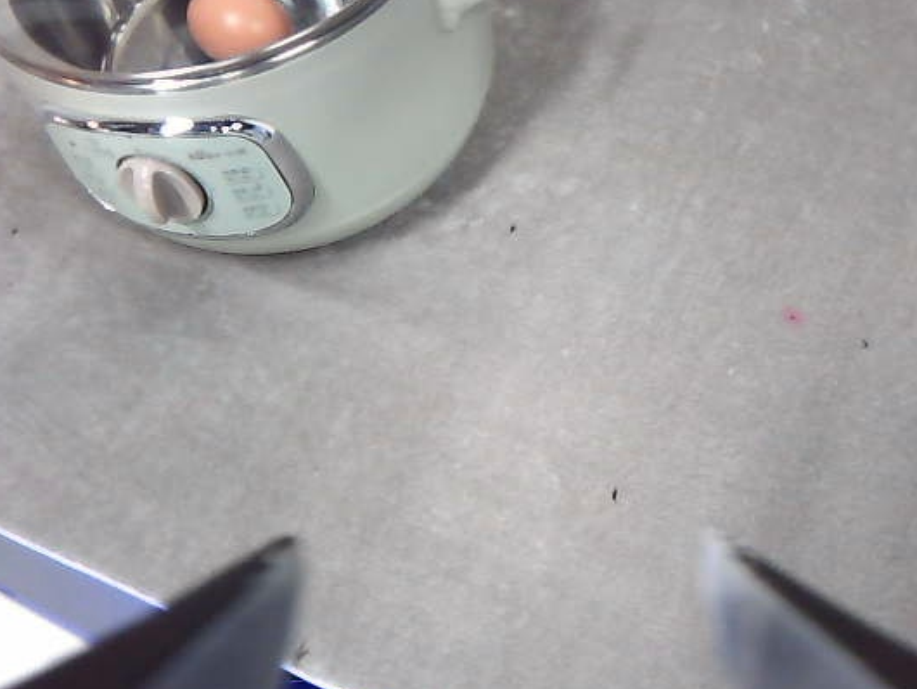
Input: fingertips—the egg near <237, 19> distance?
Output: approximately 40.4 cm
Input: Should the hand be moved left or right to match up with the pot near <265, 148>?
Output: left
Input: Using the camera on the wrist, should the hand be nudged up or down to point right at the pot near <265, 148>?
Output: up
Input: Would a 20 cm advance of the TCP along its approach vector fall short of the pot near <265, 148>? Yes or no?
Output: yes
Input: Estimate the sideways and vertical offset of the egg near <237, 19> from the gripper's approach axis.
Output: left: 14.9 cm, up: 11.2 cm
